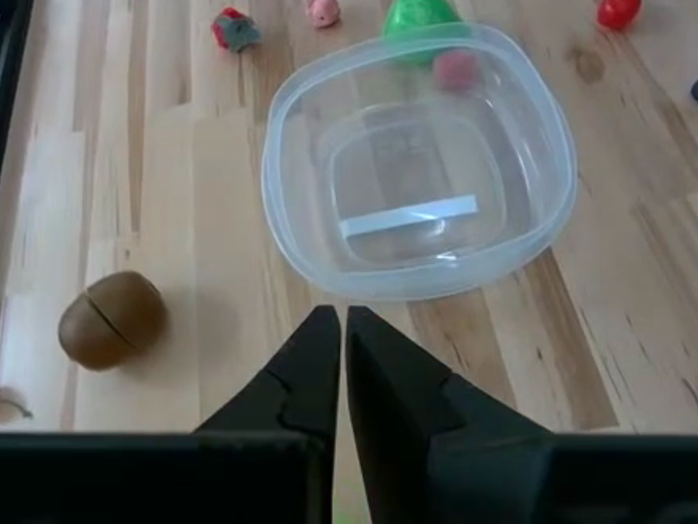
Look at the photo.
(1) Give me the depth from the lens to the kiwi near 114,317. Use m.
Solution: 0.299 m
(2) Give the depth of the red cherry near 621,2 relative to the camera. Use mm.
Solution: 342 mm
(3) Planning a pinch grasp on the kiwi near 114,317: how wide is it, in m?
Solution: 0.062 m
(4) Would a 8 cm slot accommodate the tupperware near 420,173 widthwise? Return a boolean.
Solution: false
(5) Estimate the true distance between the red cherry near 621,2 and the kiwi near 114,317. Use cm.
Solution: 38.7 cm
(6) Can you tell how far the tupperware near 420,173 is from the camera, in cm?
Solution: 34.4 cm
